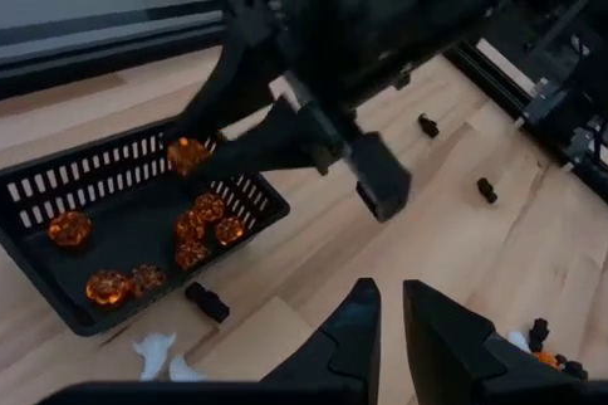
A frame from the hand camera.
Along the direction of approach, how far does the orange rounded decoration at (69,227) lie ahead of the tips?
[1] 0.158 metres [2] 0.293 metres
1
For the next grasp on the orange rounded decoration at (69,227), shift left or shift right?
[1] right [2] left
2
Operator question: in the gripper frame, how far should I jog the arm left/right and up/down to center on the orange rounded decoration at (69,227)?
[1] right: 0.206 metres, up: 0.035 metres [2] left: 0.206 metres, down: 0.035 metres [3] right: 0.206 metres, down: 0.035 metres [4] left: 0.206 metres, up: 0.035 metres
2
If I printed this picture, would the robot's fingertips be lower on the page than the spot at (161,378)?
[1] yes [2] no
2
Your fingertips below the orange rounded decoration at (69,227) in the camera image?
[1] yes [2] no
1
